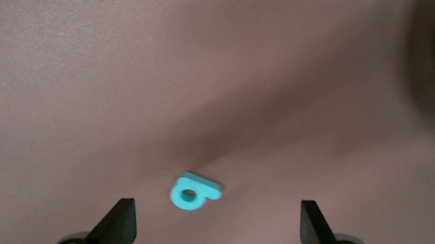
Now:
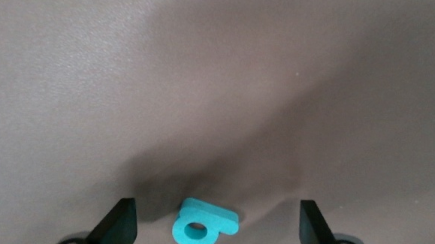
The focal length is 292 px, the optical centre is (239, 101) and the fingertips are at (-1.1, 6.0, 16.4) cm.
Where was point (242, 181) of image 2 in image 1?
[229, 155]
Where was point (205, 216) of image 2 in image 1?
[196, 185]
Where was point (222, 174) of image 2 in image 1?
[213, 148]
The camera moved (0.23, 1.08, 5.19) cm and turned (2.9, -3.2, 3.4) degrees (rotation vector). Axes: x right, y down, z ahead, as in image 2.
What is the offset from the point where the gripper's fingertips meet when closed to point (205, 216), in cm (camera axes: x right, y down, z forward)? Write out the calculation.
Match in image 1: (196, 185)
Lens distortion: small, but the shift is too small to rely on once the turn is undone
Depth ≈ 14.9 cm
Right of the camera = (x − centre x) × depth / focal length = (205 − 239) × 14.9 / 292 = -1.7 cm
Down from the camera = (y − centre y) × depth / focal length = (216 − 101) × 14.9 / 292 = 5.9 cm
Offset = (right, down, depth) − fingertips = (-1.7, 5.9, 14.9) − (-1.1, 6.0, 16.4) = (-0.6, -0.1, -1.5) cm
If I closed now, would that point be between the fingertips? yes
